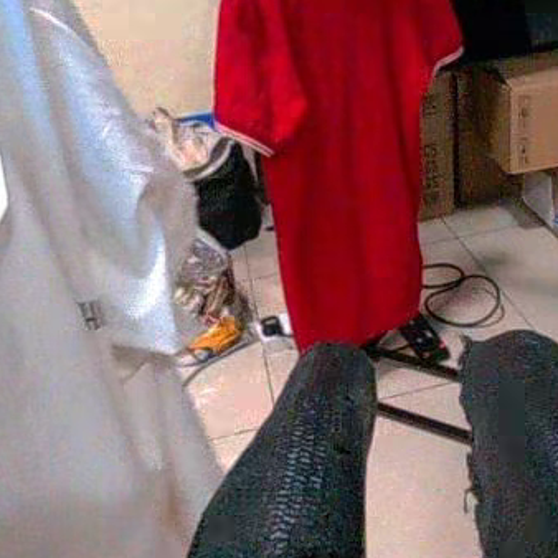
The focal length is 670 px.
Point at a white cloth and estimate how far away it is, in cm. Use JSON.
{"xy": [30, 476], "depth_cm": 30.4}
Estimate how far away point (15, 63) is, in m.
0.298
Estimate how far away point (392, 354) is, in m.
1.229
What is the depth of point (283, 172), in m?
0.932
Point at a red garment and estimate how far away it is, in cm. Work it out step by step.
Position in the image: (339, 27)
Edge pixels: (220, 127), (418, 127)
Size in pixels = 418 - 220 = 198 px
True size ≈ 28.3 cm
Distance = focal length * true size / size in pixels = 670 * 28.3 / 198 = 95.8 cm
